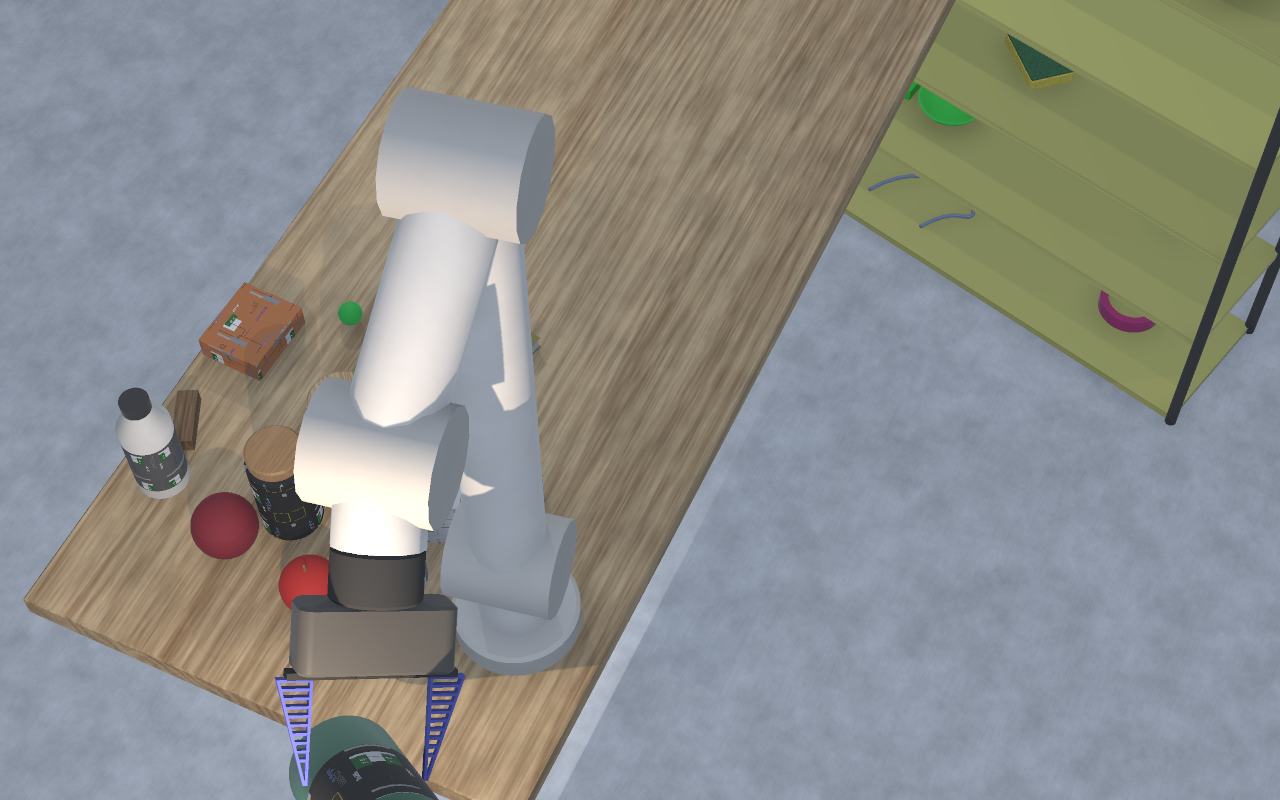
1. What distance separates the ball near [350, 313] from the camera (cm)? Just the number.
217
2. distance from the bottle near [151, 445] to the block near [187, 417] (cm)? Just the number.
12
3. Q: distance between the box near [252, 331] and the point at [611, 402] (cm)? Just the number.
39
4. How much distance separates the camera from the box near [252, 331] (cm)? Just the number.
215
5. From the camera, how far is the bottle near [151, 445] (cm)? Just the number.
199
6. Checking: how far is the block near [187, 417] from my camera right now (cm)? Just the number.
210
